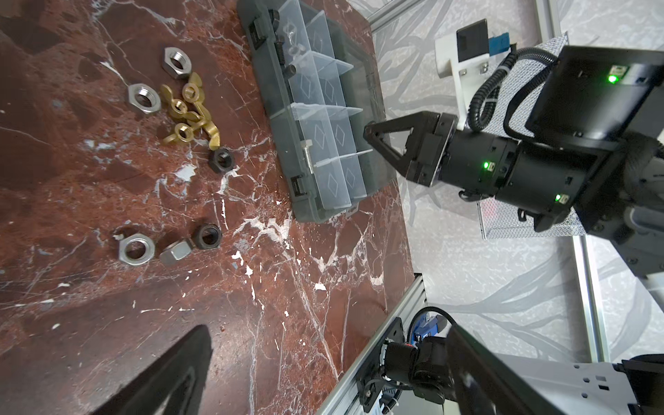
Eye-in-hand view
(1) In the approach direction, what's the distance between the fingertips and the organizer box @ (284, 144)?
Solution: 26.1 cm.
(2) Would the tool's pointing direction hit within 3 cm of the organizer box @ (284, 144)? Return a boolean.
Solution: False
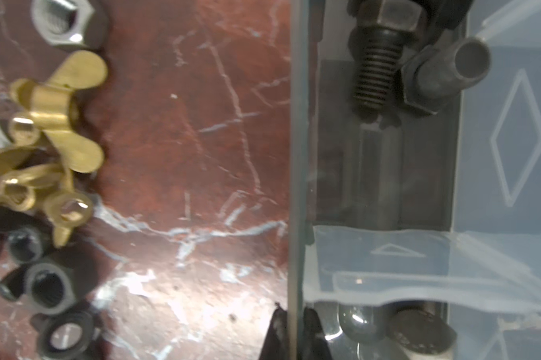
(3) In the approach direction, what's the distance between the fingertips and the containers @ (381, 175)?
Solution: 4.0 cm.
